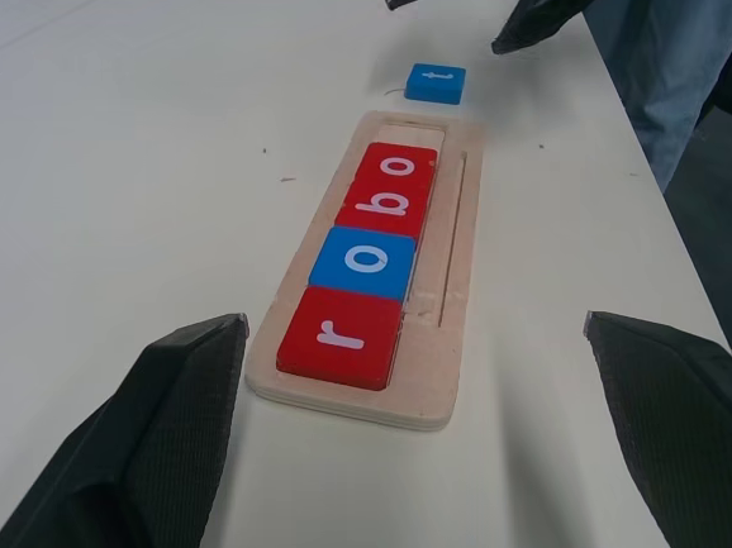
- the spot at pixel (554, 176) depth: 23.3 centimetres
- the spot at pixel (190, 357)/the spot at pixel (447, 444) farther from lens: the spot at pixel (447, 444)
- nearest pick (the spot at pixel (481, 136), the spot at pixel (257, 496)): the spot at pixel (257, 496)
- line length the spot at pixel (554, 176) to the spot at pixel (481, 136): 4.2 centimetres
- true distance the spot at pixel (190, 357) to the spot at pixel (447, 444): 8.4 centimetres
